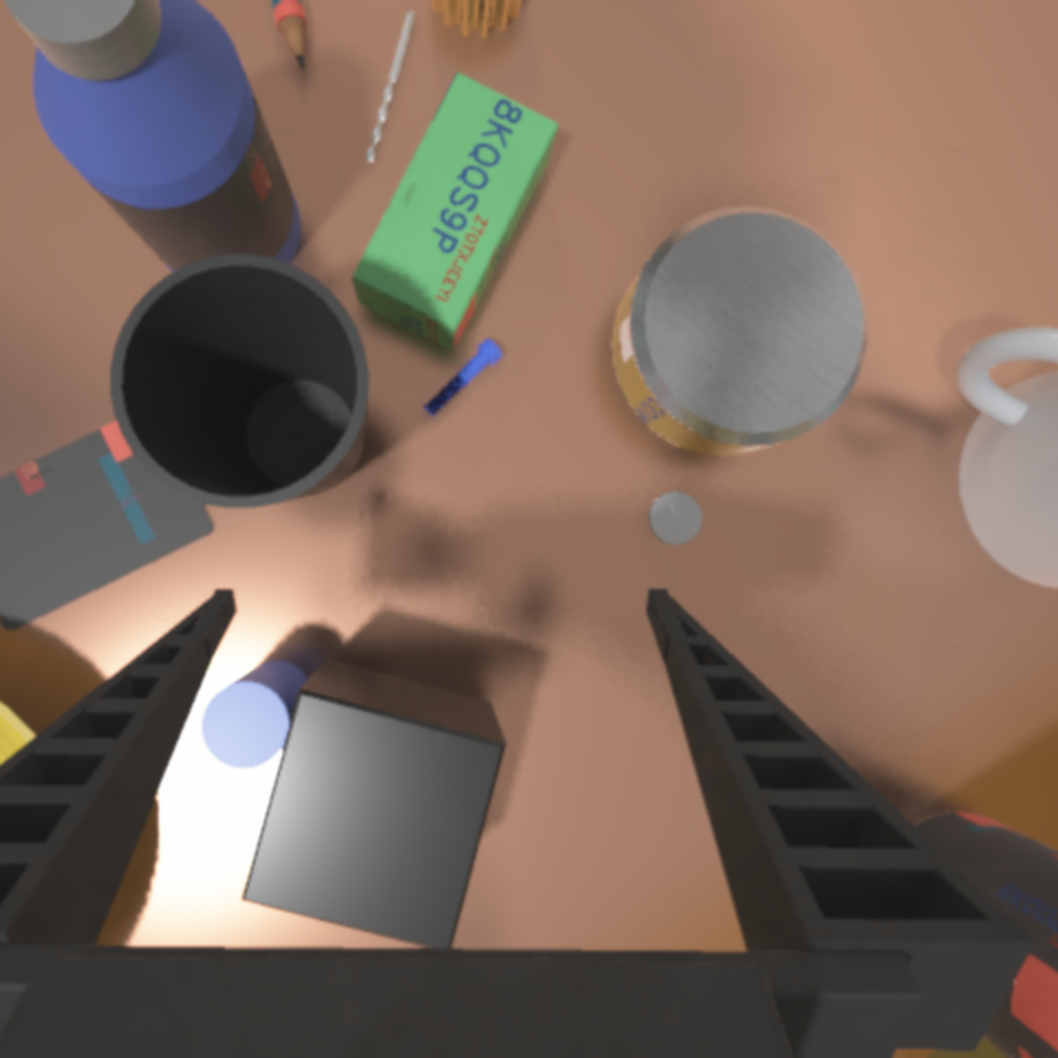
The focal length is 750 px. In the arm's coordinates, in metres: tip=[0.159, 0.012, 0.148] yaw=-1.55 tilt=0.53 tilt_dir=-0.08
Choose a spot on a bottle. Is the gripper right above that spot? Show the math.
Bottle: pixel (162, 124)
Going straight down, the gripper lands at: (438, 583)
Offset right in the picture ≈ -0.071 m
Offset up in the picture ≈ 0.119 m
Picture right, in the arm's axes = (cos(yaw), sin(yaw)) = (cos(-1.55), sin(-1.55)) = (0.021, -1.000)
Picture up, in the arm's axes = (-sin(yaw), cos(yaw)) = (1.000, 0.021)
Move = offset right × picture right + offset up × picture up = -0.071 × (0.021, -1.000) + 0.119 × (1.000, 0.021) = (0.118, 0.073) m
Target = tip + move = (0.159, 0.012) + (0.118, 0.073) = (0.277, 0.085) m
Distance to move = √(0.118² + 0.073²) = 0.139 m
Lined up (within 0.02 m)? 0.139 ≥ 0.02, so no
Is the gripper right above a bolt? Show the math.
Bolt: pixel (463, 375)
Going straight down, the gripper lands at: (438, 583)
Offset right in the picture ≈ 0.010 m
Offset up in the picture ≈ 0.078 m
Picture right, in the arm's axes = (cos(yaw), sin(yaw)) = (cos(-1.55), sin(-1.55)) = (0.021, -1.000)
Picture up, in the arm's axes = (-sin(yaw), cos(yaw)) = (1.000, 0.021)
Move = offset right × picture right + offset up × picture up = 0.010 × (0.021, -1.000) + 0.078 × (1.000, 0.021) = (0.078, -0.008) m
Target = tip + move = (0.159, 0.012) + (0.078, -0.008) = (0.237, 0.004) m
Distance to move = √(0.078² + (-0.008)²) = 0.078 m
Lined up (within 0.02 m)? 0.078 ≥ 0.02, so no
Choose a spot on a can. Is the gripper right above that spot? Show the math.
Can: pixel (739, 331)
Going straight down, the gripper lands at: (438, 583)
Offset right in the picture ≈ 0.103 m
Offset up in the picture ≈ 0.088 m
Picture right, in the arm's axes = (cos(yaw), sin(yaw)) = (cos(-1.55), sin(-1.55)) = (0.021, -1.000)
Picture up, in the arm's axes = (-sin(yaw), cos(yaw)) = (1.000, 0.021)
Move = offset right × picture right + offset up × picture up = 0.103 × (0.021, -1.000) + 0.088 × (1.000, 0.021) = (0.090, -0.101) m
Target = tip + move = (0.159, 0.012) + (0.090, -0.101) = (0.249, -0.089) m
Distance to move = √(0.090² + (-0.101)²) = 0.135 m
Lined up (within 0.02 m)? 0.135 ≥ 0.02, so no
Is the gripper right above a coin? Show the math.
Coin: pixel (675, 519)
Going straight down, the gripper lands at: (438, 583)
Offset right in the picture ≈ 0.092 m
Offset up in the picture ≈ 0.024 m
Picture right, in the arm's axes = (cos(yaw), sin(yaw)) = (cos(-1.55), sin(-1.55)) = (0.021, -1.000)
Picture up, in the arm's axes = (-sin(yaw), cos(yaw)) = (1.000, 0.021)
Move = offset right × picture right + offset up × picture up = 0.092 × (0.021, -1.000) + 0.024 × (1.000, 0.021) = (0.026, -0.091) m
Target = tip + move = (0.159, 0.012) + (0.026, -0.091) = (0.185, -0.079) m
Distance to move = √(0.026² + (-0.091)²) = 0.095 m
Lined up (within 0.02 m)? 0.095 ≥ 0.02, so no
